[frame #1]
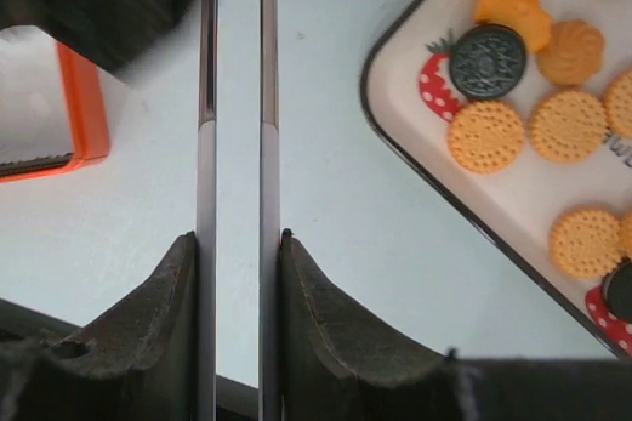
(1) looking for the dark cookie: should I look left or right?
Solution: right
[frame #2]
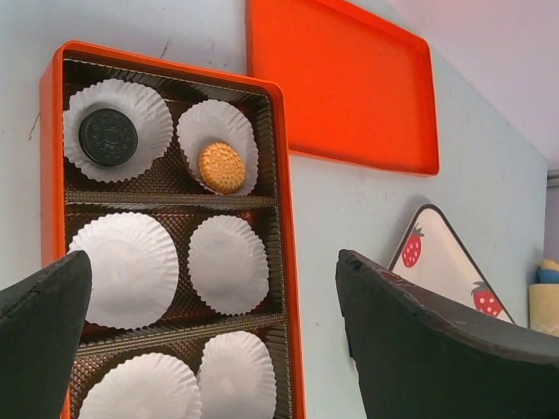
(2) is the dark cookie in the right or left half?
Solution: left
